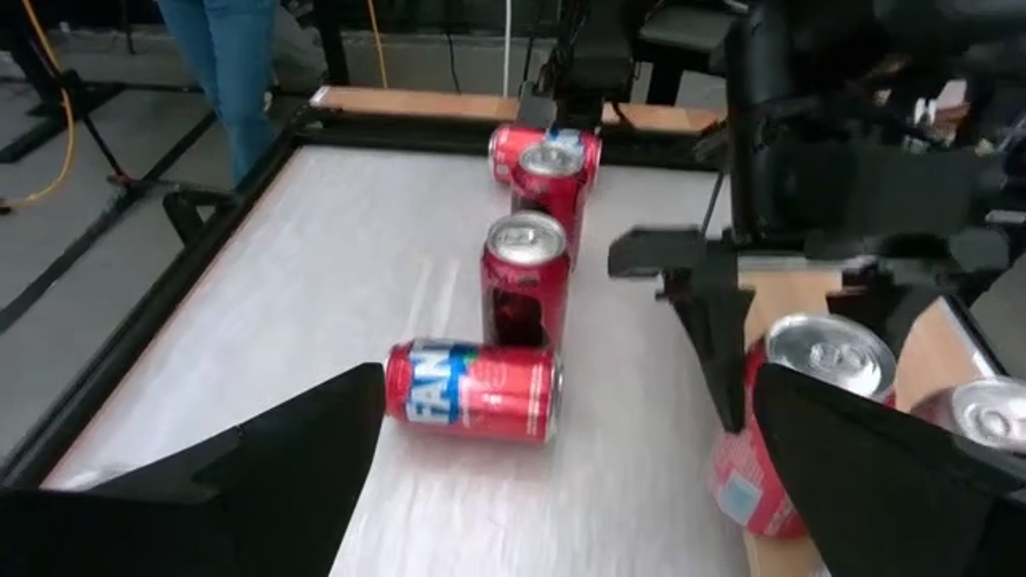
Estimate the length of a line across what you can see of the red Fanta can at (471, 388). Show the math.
Physical span: about 6.1 cm
Edge pixels: (467, 434), (475, 345)
Span in pixels = sqrt((475 - 467)^2 + (434 - 345)^2) = 89 px
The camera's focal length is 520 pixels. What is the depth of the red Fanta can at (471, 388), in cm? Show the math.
Depth = focal length * physical span / span in pixels = 520 * 6.1 / 89 = 35.6 cm
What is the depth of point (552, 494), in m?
0.356
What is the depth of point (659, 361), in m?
0.438
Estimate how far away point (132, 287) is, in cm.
159.8
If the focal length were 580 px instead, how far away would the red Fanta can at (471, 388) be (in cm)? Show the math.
Depth = focal length * physical span / span in pixels = 580 * 6.1 / 89 = 39.8 cm
